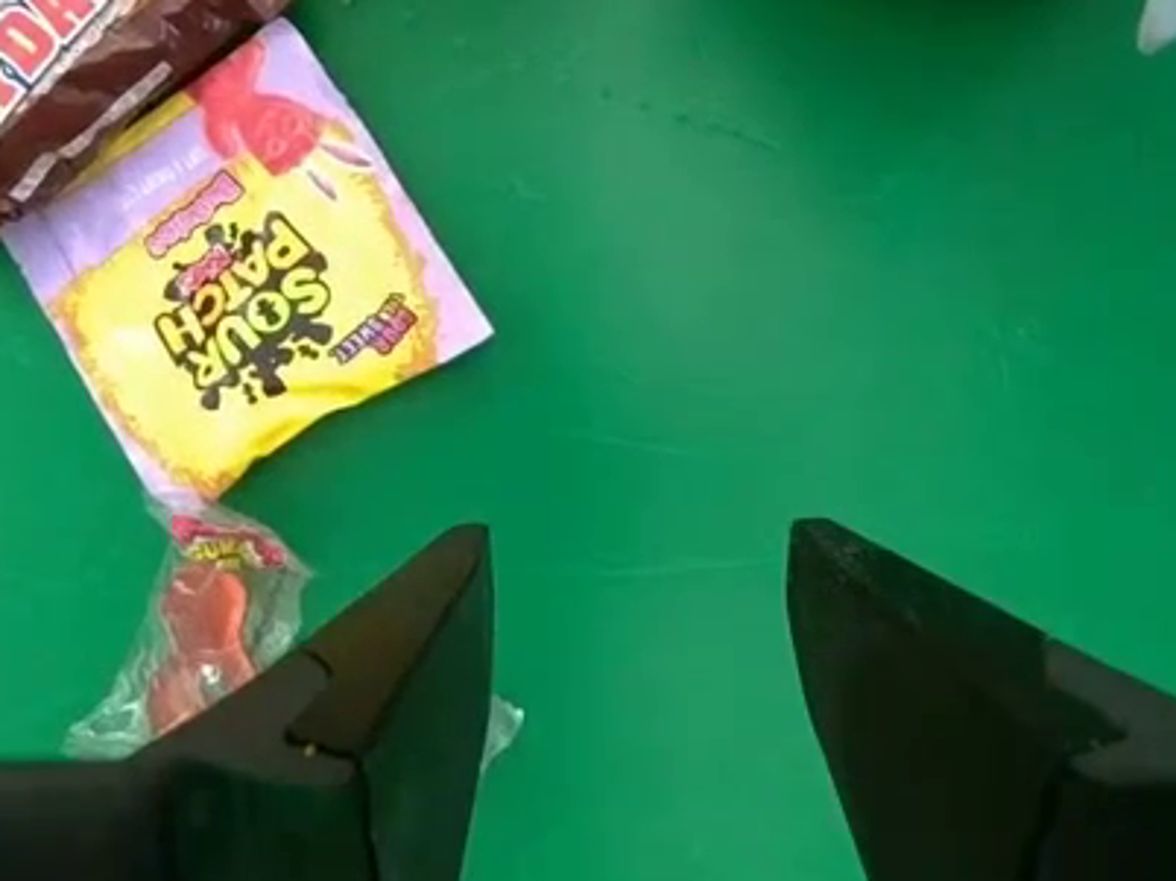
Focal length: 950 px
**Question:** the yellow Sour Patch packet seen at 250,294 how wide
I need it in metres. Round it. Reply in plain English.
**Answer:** The real width of the yellow Sour Patch packet seen at 250,294 is roughly 0.08 m.

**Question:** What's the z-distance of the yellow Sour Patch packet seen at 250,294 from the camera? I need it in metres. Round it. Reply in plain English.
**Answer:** The depth of the yellow Sour Patch packet seen at 250,294 is 0.20 m.

